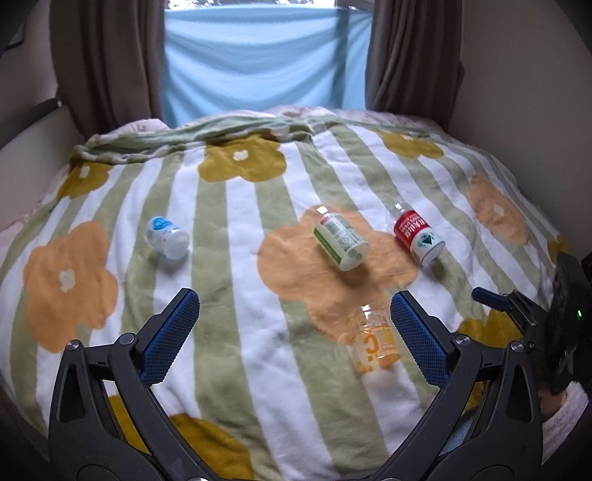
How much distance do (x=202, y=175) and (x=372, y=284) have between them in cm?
49.7

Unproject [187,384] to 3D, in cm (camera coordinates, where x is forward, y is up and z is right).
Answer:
(23.5, -21.1, -14.8)

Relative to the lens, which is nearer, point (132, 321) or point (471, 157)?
point (132, 321)

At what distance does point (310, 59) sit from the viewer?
36.13 inches

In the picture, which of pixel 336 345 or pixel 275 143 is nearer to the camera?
pixel 336 345

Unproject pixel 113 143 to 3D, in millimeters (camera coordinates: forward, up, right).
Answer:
(571, 308, -641)

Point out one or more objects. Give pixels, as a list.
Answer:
- window [259,63]

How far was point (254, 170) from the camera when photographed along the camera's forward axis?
23.72 inches

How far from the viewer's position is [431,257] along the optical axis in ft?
1.270

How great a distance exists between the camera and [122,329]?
10.69 inches

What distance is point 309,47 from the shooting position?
2.852 feet

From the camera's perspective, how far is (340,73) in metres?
0.984

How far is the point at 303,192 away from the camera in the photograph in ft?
1.802

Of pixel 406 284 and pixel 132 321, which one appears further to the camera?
pixel 406 284

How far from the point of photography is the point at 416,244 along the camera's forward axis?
1.264 ft

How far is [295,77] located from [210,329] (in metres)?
1.150

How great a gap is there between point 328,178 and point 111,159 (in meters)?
0.727

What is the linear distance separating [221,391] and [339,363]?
168 mm
